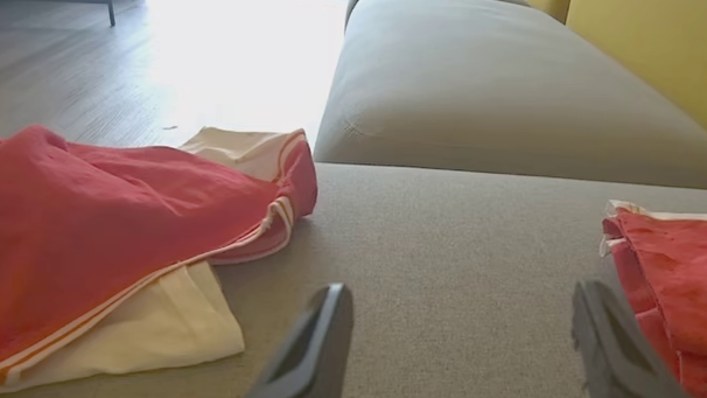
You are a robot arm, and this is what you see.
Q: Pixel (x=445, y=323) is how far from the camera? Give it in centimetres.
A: About 30.2 cm.
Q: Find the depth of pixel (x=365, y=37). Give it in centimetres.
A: About 102.3 cm.
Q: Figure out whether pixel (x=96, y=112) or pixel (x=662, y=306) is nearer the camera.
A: Pixel (x=662, y=306).
